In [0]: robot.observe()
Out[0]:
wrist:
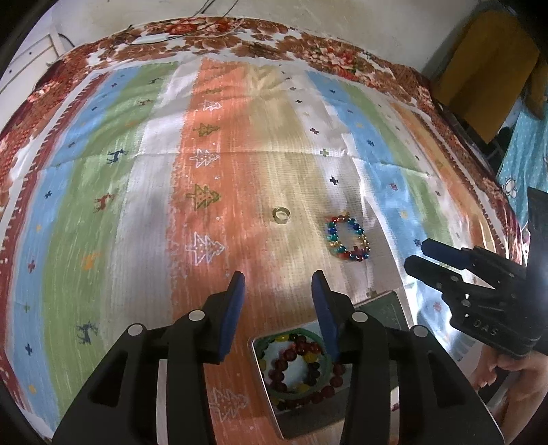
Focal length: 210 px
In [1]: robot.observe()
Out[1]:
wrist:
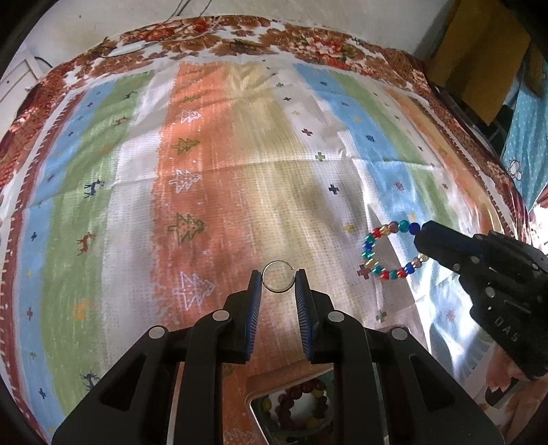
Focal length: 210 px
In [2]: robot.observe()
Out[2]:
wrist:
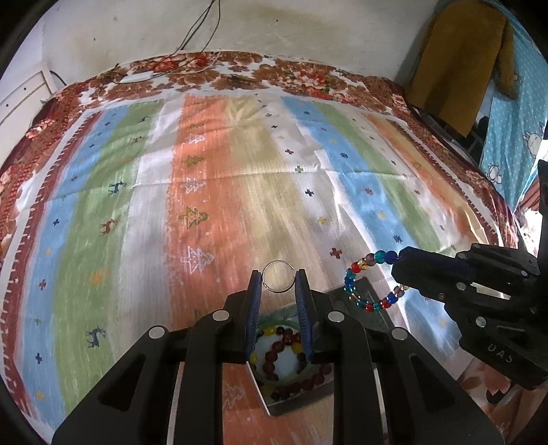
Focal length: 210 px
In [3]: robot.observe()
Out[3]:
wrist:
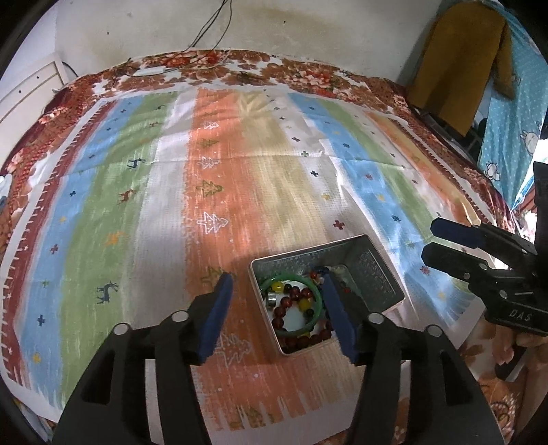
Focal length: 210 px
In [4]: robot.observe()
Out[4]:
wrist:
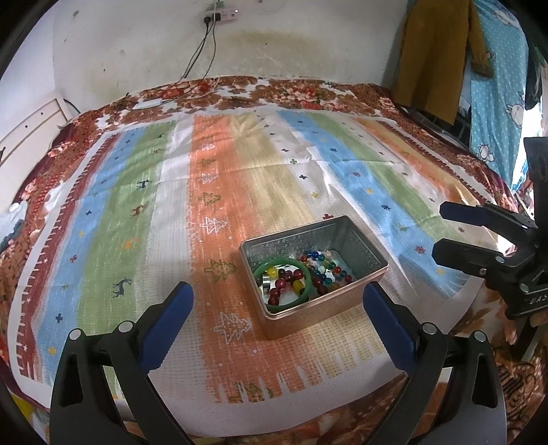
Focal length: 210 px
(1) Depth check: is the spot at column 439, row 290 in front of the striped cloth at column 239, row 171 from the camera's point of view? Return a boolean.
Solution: True
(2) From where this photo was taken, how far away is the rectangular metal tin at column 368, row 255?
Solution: It's about 22.6 centimeters away.
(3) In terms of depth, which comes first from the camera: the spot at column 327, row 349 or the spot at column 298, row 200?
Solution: The spot at column 327, row 349, it seems.
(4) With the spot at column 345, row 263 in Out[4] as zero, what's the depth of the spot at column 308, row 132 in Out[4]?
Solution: 32.5 centimeters.
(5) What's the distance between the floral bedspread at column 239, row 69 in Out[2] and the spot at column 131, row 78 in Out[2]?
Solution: 46.4 centimeters
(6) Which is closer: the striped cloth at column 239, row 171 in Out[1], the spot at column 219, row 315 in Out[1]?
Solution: The spot at column 219, row 315 in Out[1] is the nearer one.
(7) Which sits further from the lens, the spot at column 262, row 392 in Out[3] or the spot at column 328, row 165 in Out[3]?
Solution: The spot at column 328, row 165 in Out[3] is the farther one.
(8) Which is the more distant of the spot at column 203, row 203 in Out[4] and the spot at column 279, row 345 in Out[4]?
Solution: Farther: the spot at column 203, row 203 in Out[4]
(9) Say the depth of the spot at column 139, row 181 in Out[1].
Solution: Roughly 22.7 centimeters from the viewpoint.
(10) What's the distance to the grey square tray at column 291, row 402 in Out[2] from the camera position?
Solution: The camera is 16.1 centimeters from the grey square tray at column 291, row 402 in Out[2].
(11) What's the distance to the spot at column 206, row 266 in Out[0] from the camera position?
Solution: 20.7 centimeters from the camera.
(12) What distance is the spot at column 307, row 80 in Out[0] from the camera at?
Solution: 48.2 centimeters from the camera.
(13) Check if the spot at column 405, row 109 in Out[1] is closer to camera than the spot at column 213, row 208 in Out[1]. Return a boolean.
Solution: False
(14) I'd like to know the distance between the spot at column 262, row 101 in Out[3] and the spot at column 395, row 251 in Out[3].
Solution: Just about 53.9 centimeters.
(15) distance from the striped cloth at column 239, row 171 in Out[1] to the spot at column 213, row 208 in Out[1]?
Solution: About 6.2 centimeters apart.
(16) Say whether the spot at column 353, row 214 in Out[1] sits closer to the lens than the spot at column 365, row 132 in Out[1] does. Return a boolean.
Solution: True
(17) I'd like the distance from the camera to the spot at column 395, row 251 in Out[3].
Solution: 31.3 centimeters.
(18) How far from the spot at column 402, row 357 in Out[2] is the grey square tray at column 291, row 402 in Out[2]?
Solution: Just about 18.0 centimeters.
